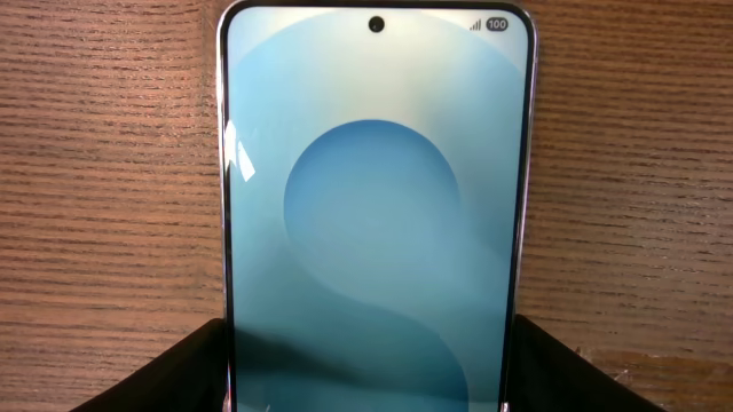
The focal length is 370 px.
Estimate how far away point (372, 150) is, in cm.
8.1
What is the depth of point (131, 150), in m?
0.09
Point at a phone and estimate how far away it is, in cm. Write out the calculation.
Position in the image: (375, 90)
Edge pixels: (222, 206), (523, 206)
Size in the image = 523 - 222 = 301 px
Real size: about 6.8 cm
Depth = focal length * real size / size in the image = 370 * 6.8 / 301 = 8.4 cm
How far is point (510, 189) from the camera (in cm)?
8.2
